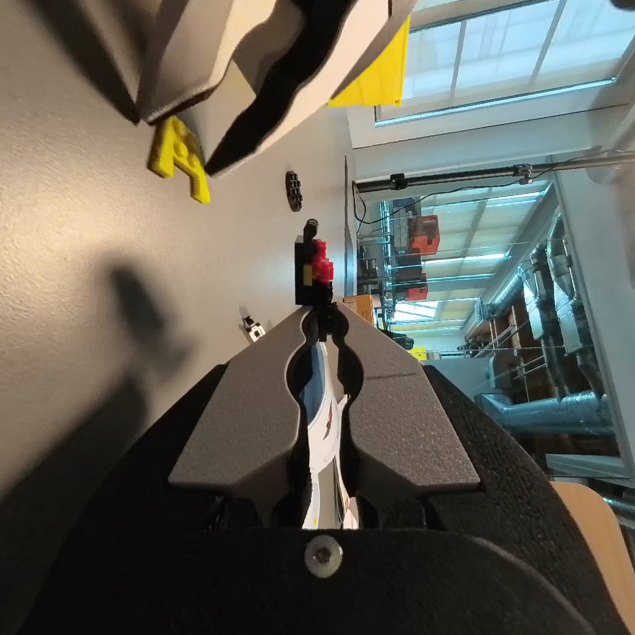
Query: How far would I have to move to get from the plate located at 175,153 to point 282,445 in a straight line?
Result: They're about 0.113 meters apart.
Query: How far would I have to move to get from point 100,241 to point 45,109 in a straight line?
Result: They're about 0.031 meters apart.
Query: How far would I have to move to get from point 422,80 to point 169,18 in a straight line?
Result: They're about 3.573 meters apart.
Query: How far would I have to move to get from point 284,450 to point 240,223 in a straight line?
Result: They're about 0.141 meters apart.
